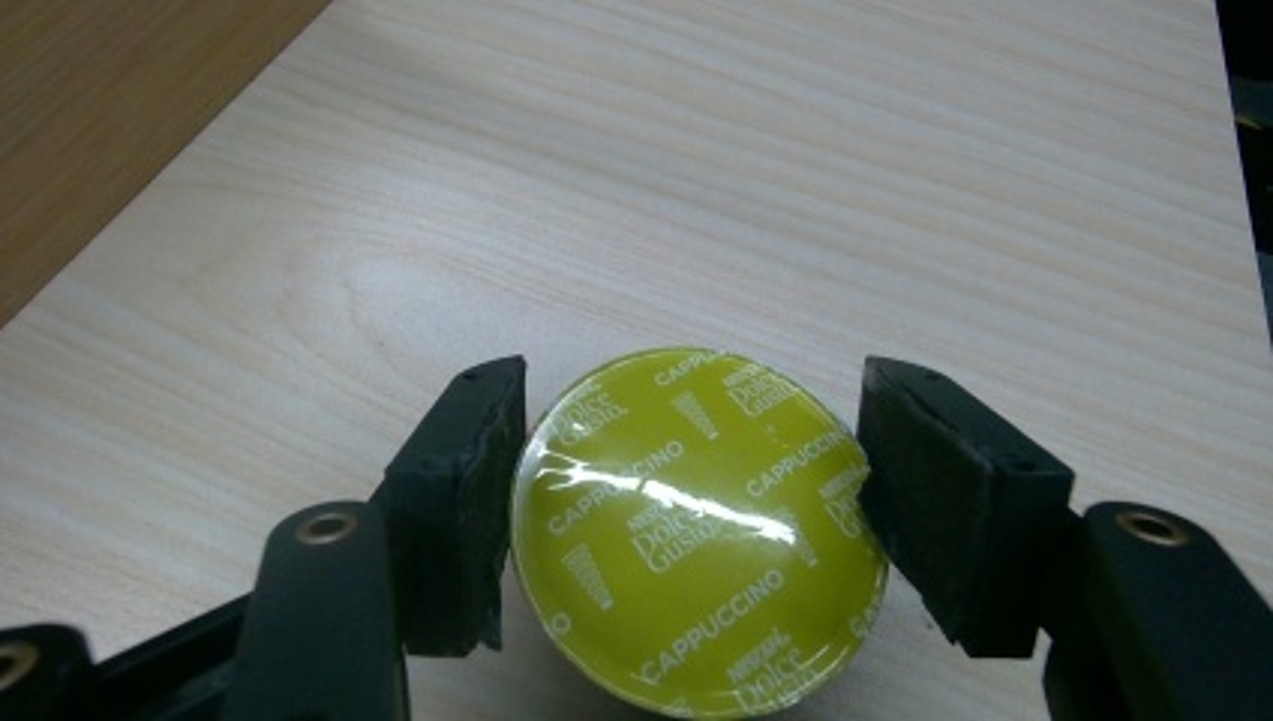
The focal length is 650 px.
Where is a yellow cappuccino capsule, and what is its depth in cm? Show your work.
Position in the image: (704, 566)
Opposite edges: (514, 533), (869, 533)
Span in the image = 869 - 514 = 355 px
True span ~ 4.2 cm
Depth = focal length * true span / span in the image = 650 * 4.2 / 355 = 7.7 cm
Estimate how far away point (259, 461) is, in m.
0.12
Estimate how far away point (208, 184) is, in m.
0.15
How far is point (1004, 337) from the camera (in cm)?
15.2
